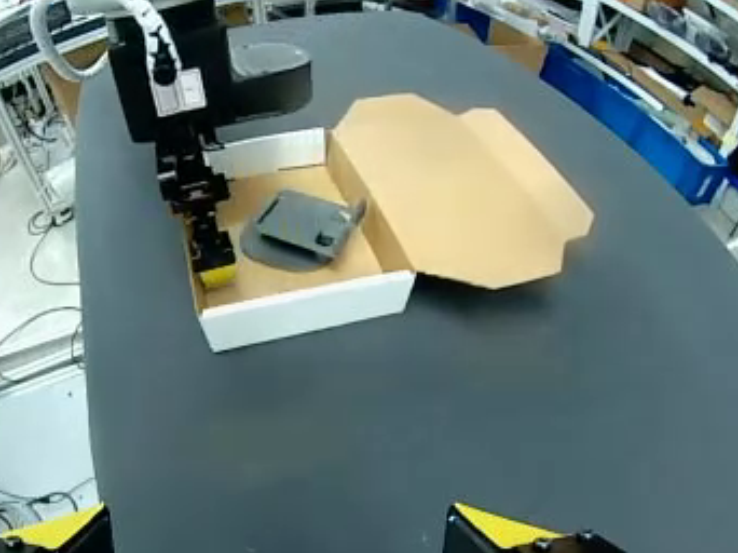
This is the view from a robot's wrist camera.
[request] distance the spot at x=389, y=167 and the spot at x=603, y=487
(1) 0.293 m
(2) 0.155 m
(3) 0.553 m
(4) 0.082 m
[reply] 1
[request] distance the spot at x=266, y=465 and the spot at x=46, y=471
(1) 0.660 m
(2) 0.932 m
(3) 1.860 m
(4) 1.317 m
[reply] 2
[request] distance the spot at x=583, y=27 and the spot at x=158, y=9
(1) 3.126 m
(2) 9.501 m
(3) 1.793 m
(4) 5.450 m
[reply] 1
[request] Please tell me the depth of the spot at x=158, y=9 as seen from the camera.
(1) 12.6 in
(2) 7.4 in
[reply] 2
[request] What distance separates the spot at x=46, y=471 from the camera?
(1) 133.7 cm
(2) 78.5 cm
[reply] 2
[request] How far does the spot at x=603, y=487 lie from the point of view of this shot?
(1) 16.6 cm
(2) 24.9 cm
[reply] 2
